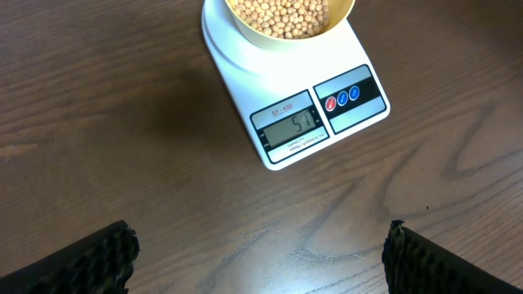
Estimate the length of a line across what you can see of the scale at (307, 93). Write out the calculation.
Actual size ≈ 15.0 cm
Opposite edges: (229, 91), (353, 32)
Apparent size = √((353 − 229)² + (91 − 32)²) = 137 px
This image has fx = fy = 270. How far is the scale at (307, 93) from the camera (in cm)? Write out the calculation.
Depth = focal length × actual size / apparent size = 270 × 15.0 / 137 = 29.6 cm
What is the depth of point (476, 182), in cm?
29.6
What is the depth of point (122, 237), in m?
0.09
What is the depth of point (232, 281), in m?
0.26
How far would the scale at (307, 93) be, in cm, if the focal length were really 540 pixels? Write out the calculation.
Depth = focal length × actual size / apparent size = 540 × 15.0 / 137 = 59.1 cm
